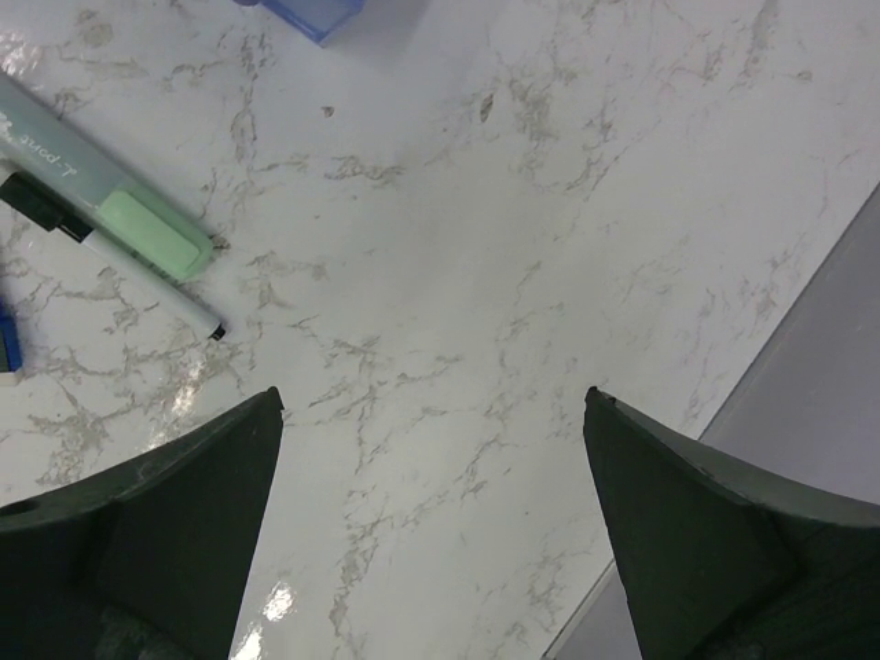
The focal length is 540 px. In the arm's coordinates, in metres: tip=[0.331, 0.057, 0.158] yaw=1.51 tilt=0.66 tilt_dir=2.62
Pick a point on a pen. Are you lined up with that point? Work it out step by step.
Pen: at (22, 191)
Spot straight below the gripper: (342, 296)
Gap right in the image ≈ -0.128 m
Gap up in the image ≈ 0.057 m
Image right, in the arm's axes = (cos(yaw), sin(yaw)) = (cos(1.51), sin(1.51)) = (0.061, 0.998)
Image up, in the arm's axes = (-sin(yaw), cos(yaw)) = (-0.998, 0.061)
Move = gap right · image right + gap up · image up = -0.128 · (0.061, 0.998) + 0.057 · (-0.998, 0.061) = (-0.065, -0.124) m
Target = tip + move = (0.331, 0.057) + (-0.065, -0.124) = (0.266, -0.067) m
Length of the move = √((-0.065)² + (-0.124)²) = 0.140 m
Lined up (within 0.02 m)? 0.140 ≥ 0.02, so no
